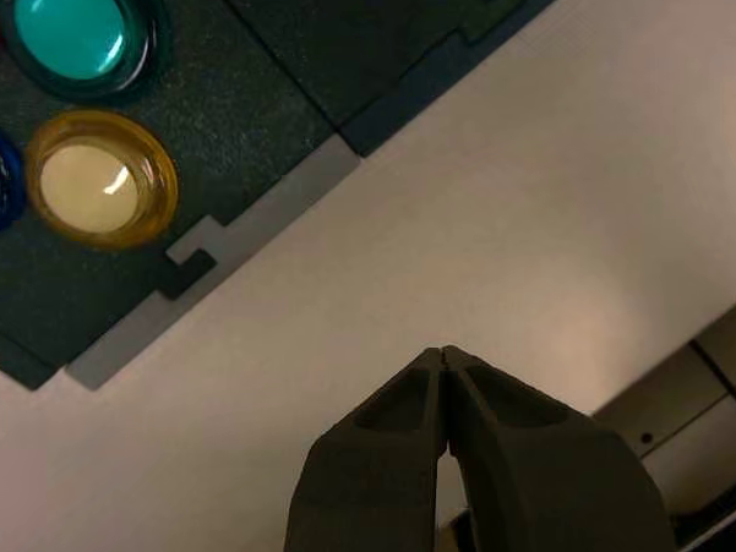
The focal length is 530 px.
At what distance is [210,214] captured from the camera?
0.448ft

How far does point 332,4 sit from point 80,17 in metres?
0.05

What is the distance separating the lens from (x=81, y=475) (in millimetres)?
273

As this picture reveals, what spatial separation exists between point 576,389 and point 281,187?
0.21 meters

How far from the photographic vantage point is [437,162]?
223 millimetres

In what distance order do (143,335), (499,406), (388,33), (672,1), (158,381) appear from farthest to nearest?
1. (158,381)
2. (672,1)
3. (143,335)
4. (388,33)
5. (499,406)

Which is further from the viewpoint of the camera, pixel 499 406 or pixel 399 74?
pixel 399 74

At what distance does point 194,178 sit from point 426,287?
137 millimetres

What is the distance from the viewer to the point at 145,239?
135 millimetres

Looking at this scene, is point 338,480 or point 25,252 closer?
point 338,480

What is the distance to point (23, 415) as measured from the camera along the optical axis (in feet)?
0.84

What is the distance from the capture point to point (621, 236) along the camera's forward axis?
0.800ft

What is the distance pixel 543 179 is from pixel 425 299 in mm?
76

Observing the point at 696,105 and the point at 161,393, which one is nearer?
the point at 696,105

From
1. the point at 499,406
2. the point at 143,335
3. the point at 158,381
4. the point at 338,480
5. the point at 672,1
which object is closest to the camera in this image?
the point at 338,480

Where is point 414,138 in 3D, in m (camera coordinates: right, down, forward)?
(0.020, -0.057, 0.218)

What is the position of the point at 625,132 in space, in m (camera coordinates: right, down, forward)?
(0.113, -0.063, 0.224)

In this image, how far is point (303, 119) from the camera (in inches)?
5.08

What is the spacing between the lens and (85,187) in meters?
0.12

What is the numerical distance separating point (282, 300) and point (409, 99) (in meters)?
0.14

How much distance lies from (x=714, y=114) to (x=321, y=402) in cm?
22.7

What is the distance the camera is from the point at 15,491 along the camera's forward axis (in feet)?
0.90

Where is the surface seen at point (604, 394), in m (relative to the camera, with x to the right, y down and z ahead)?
(0.130, 0.065, 0.282)
